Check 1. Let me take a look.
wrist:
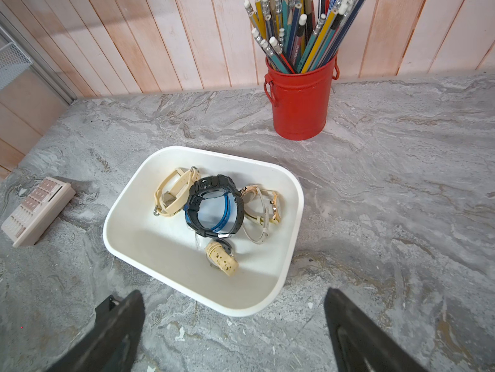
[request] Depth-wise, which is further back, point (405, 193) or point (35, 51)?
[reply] point (35, 51)
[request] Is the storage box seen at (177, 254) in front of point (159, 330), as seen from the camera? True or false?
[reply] False.
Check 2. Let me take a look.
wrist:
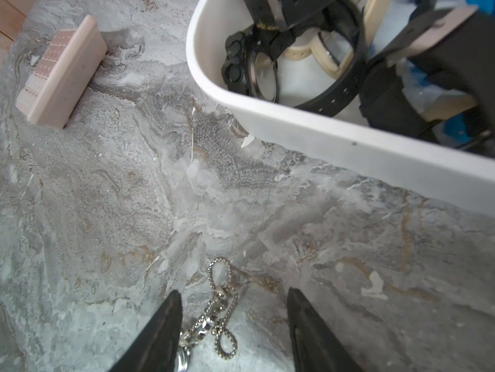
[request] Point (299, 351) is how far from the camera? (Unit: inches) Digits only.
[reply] 3.3
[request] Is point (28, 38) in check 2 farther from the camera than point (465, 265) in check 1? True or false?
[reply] True.
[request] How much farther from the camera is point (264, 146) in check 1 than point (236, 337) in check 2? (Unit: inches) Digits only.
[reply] 9.6
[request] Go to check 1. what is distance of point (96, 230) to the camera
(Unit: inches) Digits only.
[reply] 14.2
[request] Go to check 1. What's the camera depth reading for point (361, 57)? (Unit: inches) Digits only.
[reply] 16.0
